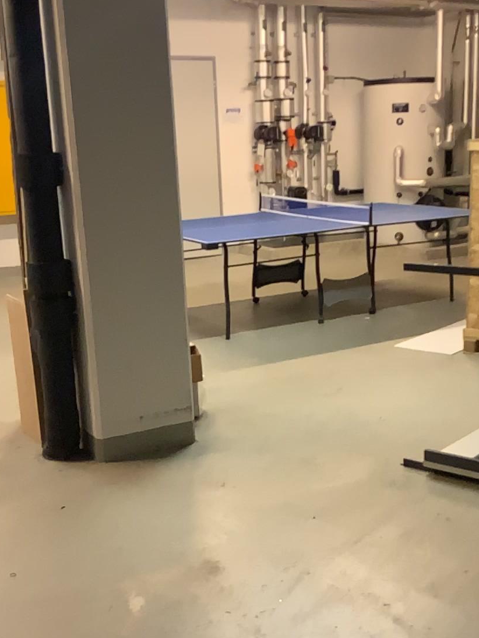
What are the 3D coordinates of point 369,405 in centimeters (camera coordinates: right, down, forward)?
(69, 46, 492)

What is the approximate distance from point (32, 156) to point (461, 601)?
2.63 metres

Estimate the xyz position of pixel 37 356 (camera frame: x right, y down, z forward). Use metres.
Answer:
(-0.94, 0.18, 4.38)

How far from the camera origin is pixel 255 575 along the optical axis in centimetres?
319

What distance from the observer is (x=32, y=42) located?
4.14 metres

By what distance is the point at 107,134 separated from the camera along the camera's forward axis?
414 cm

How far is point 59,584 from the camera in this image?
3193mm

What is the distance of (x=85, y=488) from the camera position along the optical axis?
4021 mm

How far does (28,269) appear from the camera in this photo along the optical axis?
4.34 meters

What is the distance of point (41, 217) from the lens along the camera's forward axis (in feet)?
13.9

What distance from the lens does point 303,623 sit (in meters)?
2.86

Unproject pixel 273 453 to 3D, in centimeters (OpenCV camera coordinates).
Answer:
(16, 63, 432)

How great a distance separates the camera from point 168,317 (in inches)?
175

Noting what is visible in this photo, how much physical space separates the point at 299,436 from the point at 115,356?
97cm
